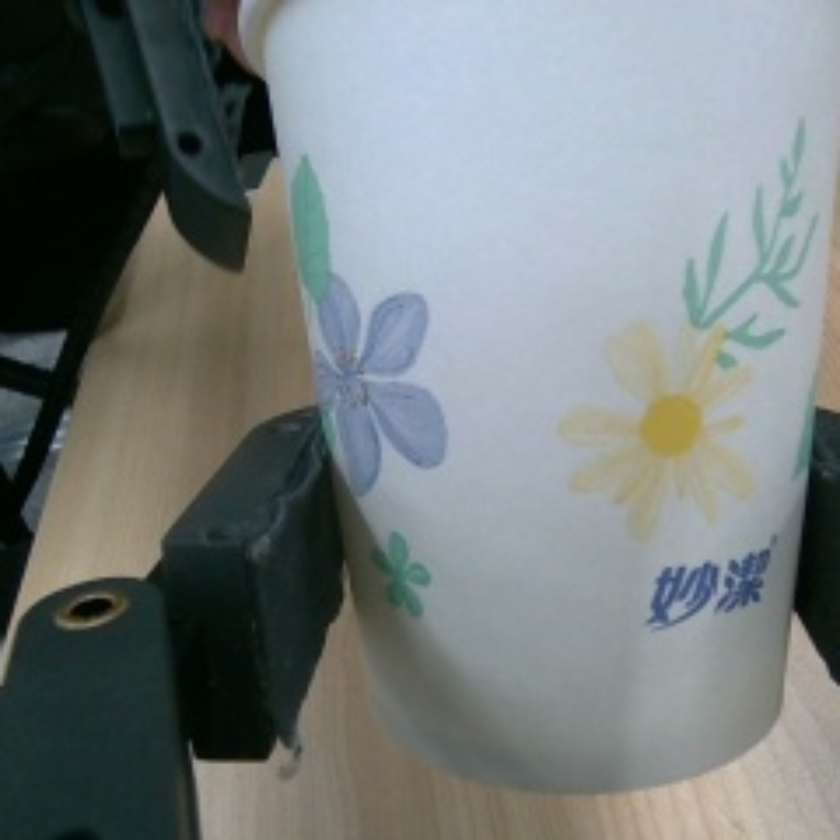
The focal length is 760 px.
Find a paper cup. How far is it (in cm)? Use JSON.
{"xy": [561, 159], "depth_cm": 6.1}
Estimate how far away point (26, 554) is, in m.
0.316
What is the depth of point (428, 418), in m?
0.072
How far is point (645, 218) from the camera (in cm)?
6.3
